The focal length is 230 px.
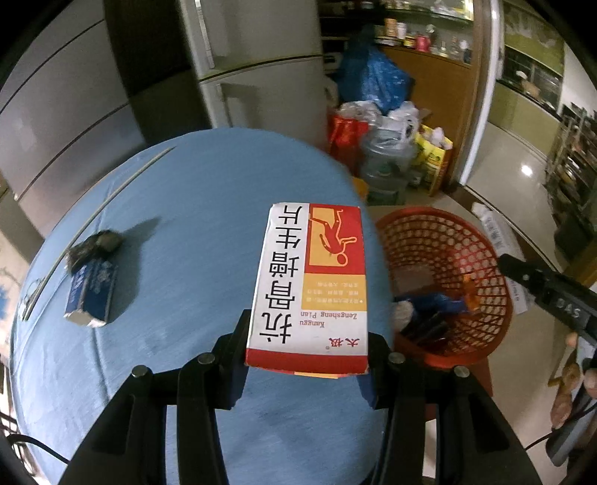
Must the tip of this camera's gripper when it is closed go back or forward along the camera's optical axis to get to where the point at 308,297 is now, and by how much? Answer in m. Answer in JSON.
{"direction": "back", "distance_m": 0.042}

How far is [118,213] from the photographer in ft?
1.08

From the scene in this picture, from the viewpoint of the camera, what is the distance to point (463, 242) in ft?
1.01

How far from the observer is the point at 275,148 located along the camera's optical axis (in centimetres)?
36.7

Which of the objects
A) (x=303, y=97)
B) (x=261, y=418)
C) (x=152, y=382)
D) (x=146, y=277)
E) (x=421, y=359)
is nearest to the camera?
(x=152, y=382)

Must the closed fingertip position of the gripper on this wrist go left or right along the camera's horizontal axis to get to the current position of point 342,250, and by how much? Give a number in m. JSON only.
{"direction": "right", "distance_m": 0.020}

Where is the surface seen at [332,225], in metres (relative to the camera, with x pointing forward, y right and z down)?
(0.105, 0.016, -0.014)

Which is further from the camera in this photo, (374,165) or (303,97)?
(374,165)

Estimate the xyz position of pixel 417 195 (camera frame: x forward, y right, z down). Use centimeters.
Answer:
(113.0, 67.4, -34.1)

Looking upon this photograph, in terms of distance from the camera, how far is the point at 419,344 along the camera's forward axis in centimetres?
27.9

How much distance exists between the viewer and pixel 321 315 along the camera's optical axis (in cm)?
8.4

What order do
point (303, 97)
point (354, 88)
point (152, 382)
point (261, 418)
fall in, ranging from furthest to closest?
point (354, 88)
point (303, 97)
point (261, 418)
point (152, 382)

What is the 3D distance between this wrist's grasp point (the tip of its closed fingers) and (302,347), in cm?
5.2

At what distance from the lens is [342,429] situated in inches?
5.09

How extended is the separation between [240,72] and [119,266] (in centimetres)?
72.4

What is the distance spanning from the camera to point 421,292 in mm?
330

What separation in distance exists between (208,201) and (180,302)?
0.15 meters

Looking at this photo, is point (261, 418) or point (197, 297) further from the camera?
point (197, 297)

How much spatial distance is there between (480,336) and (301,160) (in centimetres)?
37.1

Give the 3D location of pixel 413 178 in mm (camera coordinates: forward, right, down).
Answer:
(1084, 634, -422)

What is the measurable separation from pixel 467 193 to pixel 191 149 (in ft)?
4.94

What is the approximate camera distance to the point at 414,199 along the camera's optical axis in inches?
43.85

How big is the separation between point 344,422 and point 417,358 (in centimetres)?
10.9

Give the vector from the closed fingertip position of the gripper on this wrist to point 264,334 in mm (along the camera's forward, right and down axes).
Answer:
(-48, -12, -5)

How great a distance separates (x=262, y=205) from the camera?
0.912 feet

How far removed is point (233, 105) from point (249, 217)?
0.64 metres
